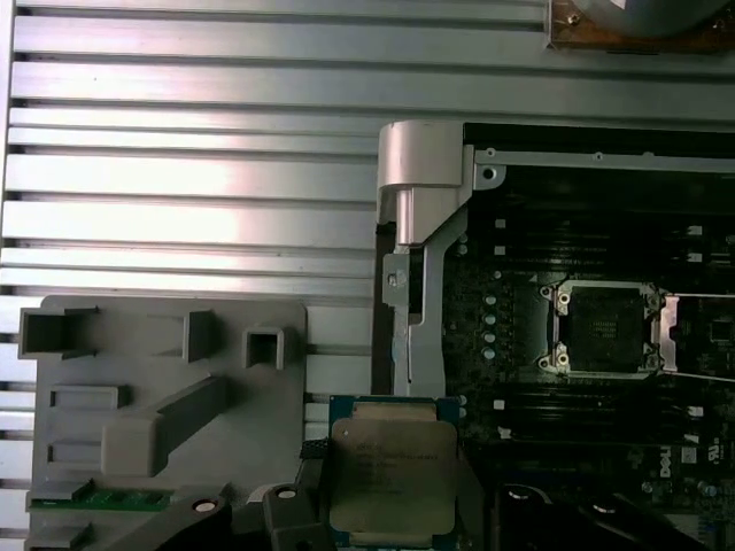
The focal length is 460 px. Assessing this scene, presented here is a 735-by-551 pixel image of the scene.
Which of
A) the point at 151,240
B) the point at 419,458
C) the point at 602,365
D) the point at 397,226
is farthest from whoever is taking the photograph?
the point at 151,240

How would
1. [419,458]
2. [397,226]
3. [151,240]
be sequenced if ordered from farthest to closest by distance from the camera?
[151,240] > [397,226] > [419,458]

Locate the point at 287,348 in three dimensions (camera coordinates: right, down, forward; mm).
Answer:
(-59, 52, 349)

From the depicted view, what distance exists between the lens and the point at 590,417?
0.35 metres

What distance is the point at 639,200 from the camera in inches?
11.78

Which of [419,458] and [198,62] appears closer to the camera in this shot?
[419,458]

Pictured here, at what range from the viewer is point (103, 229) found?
1.244 feet

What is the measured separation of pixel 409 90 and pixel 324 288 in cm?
18.1

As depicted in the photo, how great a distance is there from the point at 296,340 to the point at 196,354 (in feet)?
0.25

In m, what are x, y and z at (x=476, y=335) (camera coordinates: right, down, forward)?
(0.086, 0.043, 0.352)

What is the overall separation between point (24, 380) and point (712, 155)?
0.49 m

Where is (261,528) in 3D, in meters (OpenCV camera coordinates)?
(-0.023, 0.056, 0.102)

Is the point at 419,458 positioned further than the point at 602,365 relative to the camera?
No

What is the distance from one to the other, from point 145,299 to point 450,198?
27.9 cm

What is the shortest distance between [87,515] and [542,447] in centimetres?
36.5

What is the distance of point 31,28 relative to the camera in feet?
1.27

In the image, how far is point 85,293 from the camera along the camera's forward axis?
378 mm

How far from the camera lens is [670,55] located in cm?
38.3

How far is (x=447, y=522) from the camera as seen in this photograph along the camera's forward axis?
0.495 feet

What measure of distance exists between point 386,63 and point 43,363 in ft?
1.24

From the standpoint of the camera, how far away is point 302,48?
0.38m

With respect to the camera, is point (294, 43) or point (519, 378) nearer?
point (519, 378)

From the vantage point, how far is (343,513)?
0.15m
